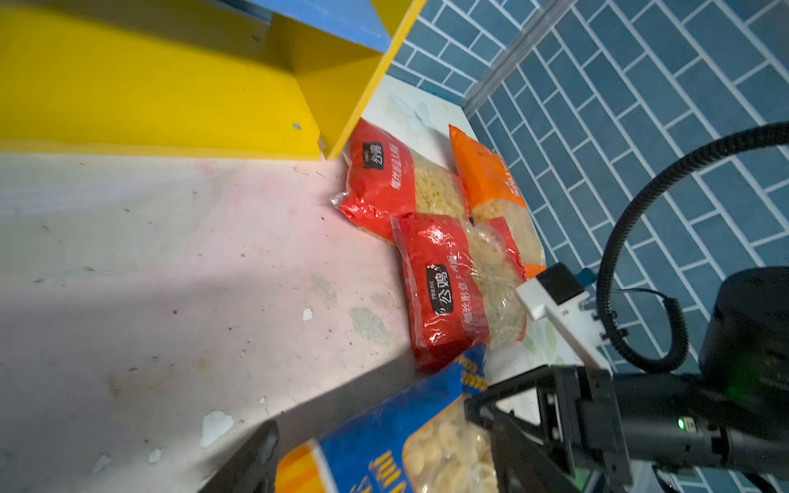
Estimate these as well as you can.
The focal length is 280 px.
State the position of the red spaghetti pack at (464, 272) relative to the fingertips of the gripper as x, y, z values in m, with the camera axes being x right, y down, z forward. Answer: 0.093, -0.047, 0.224
